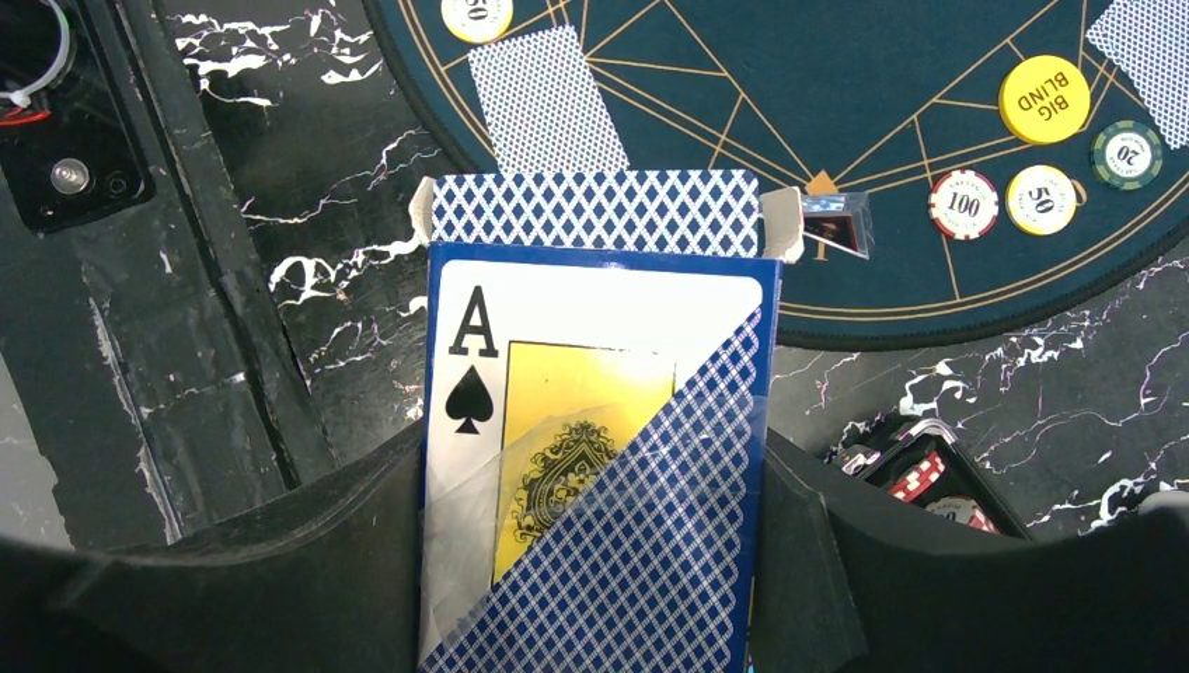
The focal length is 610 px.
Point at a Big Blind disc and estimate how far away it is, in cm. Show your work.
Position in the image: (1043, 98)
Opposite edges: (999, 100), (1090, 100)
Apparent size = 1090 - 999 = 91 px
Real size ≈ 5.3 cm
Depth = focal length × real size / apparent size = 610 × 5.3 / 91 = 35.5 cm
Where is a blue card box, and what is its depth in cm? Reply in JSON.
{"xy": [595, 422], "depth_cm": 11.0}
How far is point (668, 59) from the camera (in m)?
0.345
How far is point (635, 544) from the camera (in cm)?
10.8
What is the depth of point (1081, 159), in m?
0.348
